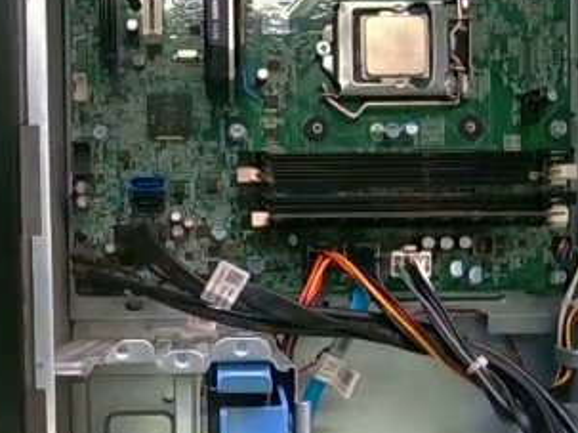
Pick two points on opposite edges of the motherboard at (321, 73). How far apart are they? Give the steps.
Real span: about 24.3 cm
Edge pixels: (69, 73), (569, 73)
Span in the image = 569 - 69 = 500 px
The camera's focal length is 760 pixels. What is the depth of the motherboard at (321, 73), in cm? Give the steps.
Depth = focal length * real span / span in the image = 760 * 24.3 / 500 = 36.9 cm
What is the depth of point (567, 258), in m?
0.365
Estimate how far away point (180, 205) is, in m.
0.366
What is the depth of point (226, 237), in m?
0.366
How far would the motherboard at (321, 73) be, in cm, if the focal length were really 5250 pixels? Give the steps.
Depth = focal length * real span / span in the image = 5250 * 24.3 / 500 = 255.2 cm
